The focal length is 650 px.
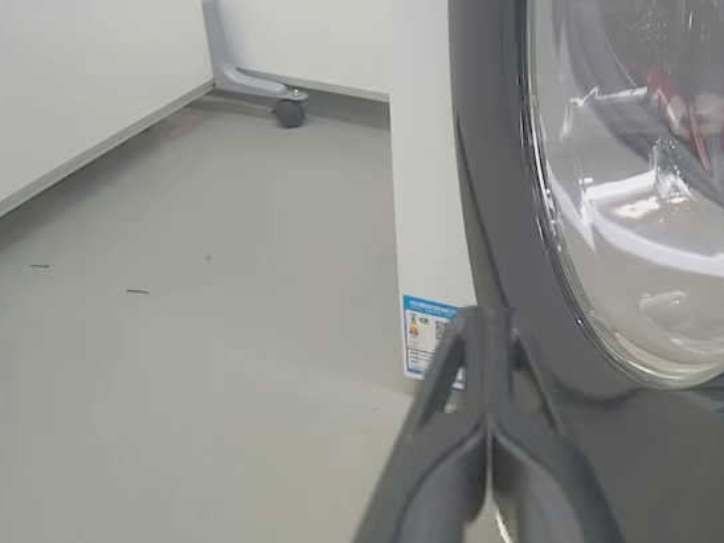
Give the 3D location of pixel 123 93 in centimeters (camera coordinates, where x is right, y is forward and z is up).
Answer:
(-37.6, 112.7, 28.6)

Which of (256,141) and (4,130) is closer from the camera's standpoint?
(4,130)

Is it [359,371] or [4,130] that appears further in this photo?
[4,130]

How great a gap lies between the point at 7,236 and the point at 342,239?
47.7 centimetres

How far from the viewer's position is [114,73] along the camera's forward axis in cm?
109.7

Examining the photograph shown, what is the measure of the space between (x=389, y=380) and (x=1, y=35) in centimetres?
66.6

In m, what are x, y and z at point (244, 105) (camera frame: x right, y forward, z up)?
(-0.239, 1.415, 0.344)

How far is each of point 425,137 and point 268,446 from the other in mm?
346

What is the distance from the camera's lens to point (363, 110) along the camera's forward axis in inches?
51.91

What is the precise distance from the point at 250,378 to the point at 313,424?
10.4cm

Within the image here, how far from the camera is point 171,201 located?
1.095 meters

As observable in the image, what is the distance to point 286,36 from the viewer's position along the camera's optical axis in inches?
48.50

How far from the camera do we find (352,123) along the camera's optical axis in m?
1.334

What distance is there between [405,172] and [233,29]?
86.6 cm

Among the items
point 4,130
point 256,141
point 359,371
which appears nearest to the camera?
point 359,371

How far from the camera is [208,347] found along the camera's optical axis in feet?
2.612

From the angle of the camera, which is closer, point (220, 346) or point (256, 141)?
point (220, 346)

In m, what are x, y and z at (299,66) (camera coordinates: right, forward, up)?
(-0.113, 1.254, 0.382)

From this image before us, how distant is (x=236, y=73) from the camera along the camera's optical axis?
4.311 ft

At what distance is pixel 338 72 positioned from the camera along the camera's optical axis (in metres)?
1.222

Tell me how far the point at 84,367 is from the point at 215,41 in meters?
0.753

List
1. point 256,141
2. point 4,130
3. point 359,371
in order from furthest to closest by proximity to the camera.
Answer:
point 256,141 > point 4,130 > point 359,371

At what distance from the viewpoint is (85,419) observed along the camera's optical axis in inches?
28.19
